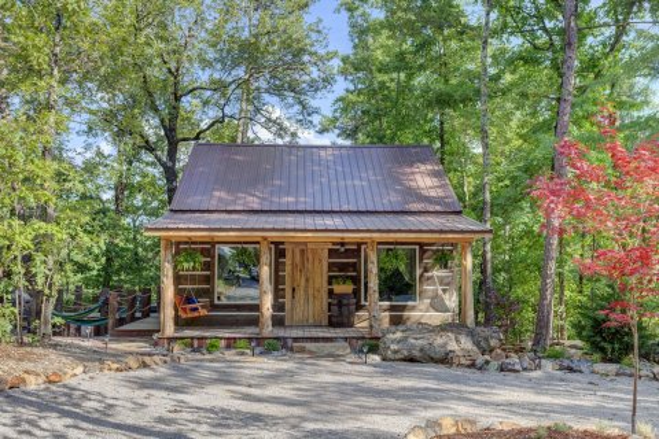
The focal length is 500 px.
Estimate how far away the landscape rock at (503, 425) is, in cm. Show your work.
Endpoints: (489, 426), (522, 426)
Physical size ~ 33.5 cm
Size in pixels = 522 - 489 = 33 px
Distance = focal length * physical size / size in pixels = 500 * 33.5 / 33 = 507.6 cm
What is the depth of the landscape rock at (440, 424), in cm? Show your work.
Endpoints: (424, 427), (460, 424)
Physical size ~ 35.7 cm
Size in pixels = sqrt((460 - 424)**2 + (427 - 424)**2) = 36 px
Distance = focal length * physical size / size in pixels = 500 * 35.7 / 36 = 495.8 cm
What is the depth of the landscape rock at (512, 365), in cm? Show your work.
Endpoints: (500, 365), (521, 365)
Physical size ~ 39.4 cm
Size in pixels = 521 - 500 = 21 px
Distance = focal length * physical size / size in pixels = 500 * 39.4 / 21 = 938.1 cm
